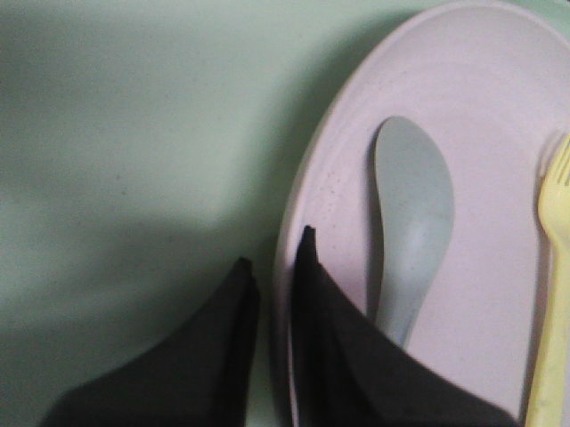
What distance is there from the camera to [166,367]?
6.7 cm

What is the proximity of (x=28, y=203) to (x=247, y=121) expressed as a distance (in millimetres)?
64

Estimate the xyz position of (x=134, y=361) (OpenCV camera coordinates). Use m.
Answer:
(-0.024, 0.027, 0.070)

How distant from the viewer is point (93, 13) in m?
0.115

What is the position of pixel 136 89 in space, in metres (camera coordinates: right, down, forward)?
(-0.041, -0.029, 0.120)

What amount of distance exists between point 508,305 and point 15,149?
0.652 ft

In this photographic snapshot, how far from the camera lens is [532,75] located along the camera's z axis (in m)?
0.212

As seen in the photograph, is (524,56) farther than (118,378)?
Yes

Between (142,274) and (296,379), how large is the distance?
49mm

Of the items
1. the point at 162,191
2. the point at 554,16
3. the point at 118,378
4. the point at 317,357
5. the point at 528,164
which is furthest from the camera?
the point at 554,16

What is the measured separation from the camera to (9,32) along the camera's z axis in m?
0.105

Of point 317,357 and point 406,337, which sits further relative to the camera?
point 406,337

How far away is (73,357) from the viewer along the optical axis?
0.108 meters

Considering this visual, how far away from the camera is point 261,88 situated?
142 mm

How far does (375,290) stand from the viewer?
0.532 ft

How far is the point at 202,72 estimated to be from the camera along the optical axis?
5.16 inches

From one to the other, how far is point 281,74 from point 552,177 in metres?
0.151

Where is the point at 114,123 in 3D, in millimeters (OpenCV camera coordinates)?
(-45, -19, 116)

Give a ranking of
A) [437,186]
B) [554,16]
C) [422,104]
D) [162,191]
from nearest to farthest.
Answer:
[162,191]
[437,186]
[422,104]
[554,16]

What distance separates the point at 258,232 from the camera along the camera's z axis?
0.138 m

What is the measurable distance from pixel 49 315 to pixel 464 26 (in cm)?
17.7

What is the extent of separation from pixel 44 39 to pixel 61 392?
0.086 m
